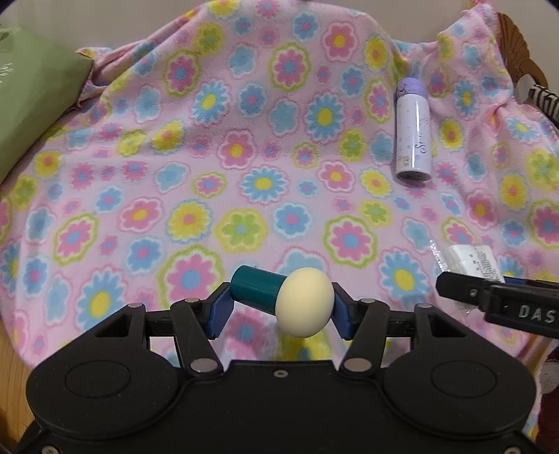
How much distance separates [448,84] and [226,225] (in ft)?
1.494

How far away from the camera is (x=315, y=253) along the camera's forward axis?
28.8cm

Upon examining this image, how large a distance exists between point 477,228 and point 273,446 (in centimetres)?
43.5

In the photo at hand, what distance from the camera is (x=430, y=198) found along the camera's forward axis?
0.377m

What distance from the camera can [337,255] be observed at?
11.34 inches

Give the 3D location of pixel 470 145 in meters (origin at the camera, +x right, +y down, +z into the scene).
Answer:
(0.342, -0.149, 0.364)

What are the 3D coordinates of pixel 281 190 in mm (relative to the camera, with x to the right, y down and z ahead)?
(-2, -51, 361)

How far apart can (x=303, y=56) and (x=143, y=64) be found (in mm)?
265

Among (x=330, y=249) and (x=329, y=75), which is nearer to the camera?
(x=330, y=249)

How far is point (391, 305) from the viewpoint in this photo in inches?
9.46

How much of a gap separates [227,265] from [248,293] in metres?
0.139

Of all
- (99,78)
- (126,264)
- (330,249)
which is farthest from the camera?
(99,78)

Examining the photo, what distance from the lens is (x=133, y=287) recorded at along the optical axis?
22.9cm

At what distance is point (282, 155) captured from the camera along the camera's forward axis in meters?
0.408

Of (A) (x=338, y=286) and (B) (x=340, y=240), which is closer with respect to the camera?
(A) (x=338, y=286)

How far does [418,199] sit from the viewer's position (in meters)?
0.373

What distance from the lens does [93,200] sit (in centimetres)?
29.4

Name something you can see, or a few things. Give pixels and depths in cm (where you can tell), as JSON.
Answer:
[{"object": "lilac bottle", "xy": [412, 133], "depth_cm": 37.3}, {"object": "white packet", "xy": [472, 260], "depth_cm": 15.7}, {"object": "green cushion", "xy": [31, 105]}, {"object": "teal cylinder handle", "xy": [257, 289], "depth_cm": 13.1}]
